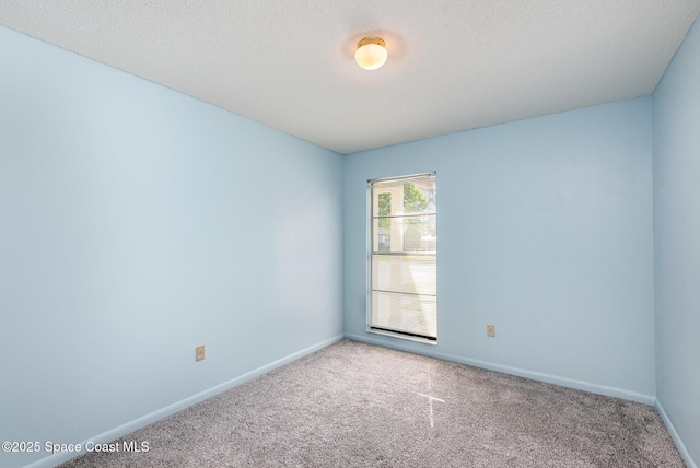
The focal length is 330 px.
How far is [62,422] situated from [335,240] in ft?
9.58

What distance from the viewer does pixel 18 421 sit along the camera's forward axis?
1778 mm

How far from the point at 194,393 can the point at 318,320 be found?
1575 millimetres

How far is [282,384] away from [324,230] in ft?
5.87

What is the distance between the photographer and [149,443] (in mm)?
2109

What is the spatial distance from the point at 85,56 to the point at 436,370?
3736 mm

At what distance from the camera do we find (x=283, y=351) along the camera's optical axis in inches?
135

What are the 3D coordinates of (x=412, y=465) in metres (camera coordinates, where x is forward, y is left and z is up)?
(1.90, -0.36, -1.34)

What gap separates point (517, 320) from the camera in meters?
3.14

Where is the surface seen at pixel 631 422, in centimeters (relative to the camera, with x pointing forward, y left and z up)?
(231, -198, -133)

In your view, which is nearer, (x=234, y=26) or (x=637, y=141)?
(x=234, y=26)

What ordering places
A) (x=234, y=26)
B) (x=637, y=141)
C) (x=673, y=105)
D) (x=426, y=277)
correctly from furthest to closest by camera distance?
(x=426, y=277) > (x=637, y=141) > (x=673, y=105) > (x=234, y=26)

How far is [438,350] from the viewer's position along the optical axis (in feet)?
11.8

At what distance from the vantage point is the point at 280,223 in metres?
3.44

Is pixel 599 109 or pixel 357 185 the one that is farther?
pixel 357 185

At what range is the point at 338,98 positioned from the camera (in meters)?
2.69

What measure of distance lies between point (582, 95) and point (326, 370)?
3282 mm

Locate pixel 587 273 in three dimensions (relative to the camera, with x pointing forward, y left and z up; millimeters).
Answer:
(2814, -2040, -342)

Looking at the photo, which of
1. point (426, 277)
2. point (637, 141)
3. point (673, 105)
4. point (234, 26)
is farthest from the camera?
point (426, 277)

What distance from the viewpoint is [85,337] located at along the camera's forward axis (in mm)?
2033

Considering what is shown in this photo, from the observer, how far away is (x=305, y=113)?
299 cm

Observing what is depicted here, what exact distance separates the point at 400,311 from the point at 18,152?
356 cm

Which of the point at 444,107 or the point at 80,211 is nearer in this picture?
the point at 80,211
